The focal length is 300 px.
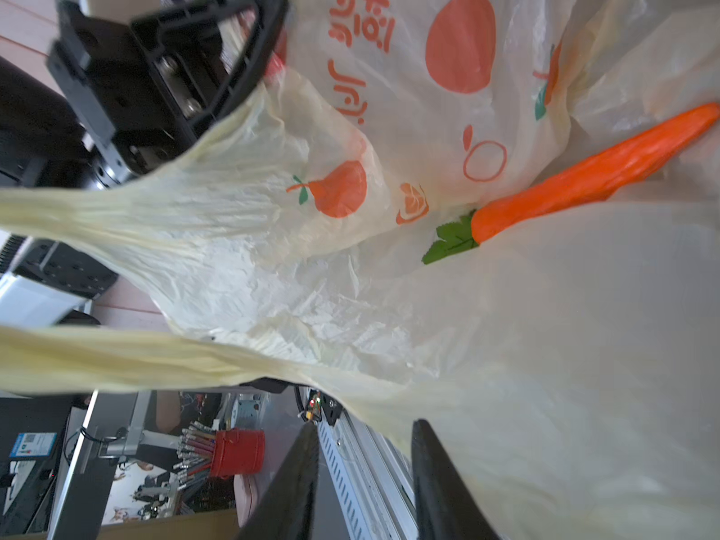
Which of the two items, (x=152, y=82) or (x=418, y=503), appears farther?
(x=152, y=82)

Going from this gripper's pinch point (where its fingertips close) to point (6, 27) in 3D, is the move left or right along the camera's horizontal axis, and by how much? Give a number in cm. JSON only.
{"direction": "left", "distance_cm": 58.7}

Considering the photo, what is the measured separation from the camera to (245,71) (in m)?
0.136

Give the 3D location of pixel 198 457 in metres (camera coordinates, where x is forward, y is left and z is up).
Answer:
(0.680, 0.359, -0.391)

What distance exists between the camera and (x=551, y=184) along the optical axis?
206mm

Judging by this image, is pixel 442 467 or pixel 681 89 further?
pixel 681 89

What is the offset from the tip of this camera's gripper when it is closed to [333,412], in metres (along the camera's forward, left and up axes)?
(0.374, 0.041, -0.157)

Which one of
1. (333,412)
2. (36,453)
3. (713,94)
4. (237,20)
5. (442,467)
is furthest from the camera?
(36,453)

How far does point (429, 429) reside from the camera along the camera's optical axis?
3.41 inches

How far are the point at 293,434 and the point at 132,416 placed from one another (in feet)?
1.640

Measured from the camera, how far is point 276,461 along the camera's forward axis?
25.70 inches

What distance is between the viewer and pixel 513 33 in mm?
152

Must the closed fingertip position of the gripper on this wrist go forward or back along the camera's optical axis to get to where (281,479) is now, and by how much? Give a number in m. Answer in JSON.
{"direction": "back", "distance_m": 0.025}

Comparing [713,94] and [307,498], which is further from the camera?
[713,94]

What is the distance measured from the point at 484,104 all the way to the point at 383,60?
0.215ft

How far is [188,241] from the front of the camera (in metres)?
0.143

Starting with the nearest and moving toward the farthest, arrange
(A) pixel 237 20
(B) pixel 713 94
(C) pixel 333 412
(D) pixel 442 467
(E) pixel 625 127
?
(D) pixel 442 467 → (A) pixel 237 20 → (B) pixel 713 94 → (E) pixel 625 127 → (C) pixel 333 412

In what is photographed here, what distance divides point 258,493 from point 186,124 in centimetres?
79.1

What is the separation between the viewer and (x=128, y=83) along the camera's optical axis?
0.473 feet

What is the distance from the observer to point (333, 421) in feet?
1.526

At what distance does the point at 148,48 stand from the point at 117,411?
3.049 ft

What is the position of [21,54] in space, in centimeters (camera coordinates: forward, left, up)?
(51.2, 57.8, 34.7)

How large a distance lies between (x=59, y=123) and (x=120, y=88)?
7.9cm

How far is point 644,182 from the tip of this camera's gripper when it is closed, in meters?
0.218

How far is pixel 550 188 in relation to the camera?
0.206 metres

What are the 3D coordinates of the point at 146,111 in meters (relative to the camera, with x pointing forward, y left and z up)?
(0.147, 0.104, 0.073)

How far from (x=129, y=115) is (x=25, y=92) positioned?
0.295 ft
